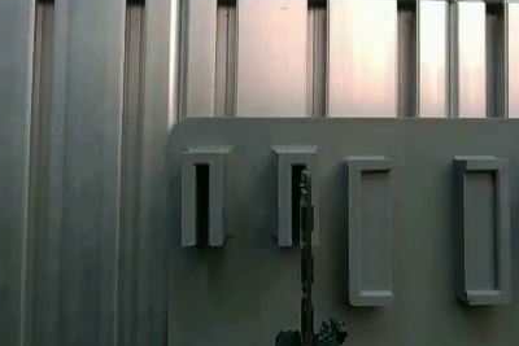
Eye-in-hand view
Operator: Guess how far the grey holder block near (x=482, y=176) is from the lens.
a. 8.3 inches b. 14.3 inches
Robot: a
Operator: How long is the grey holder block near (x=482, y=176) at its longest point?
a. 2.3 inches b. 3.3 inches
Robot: a
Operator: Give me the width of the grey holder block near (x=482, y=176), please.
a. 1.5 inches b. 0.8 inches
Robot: b
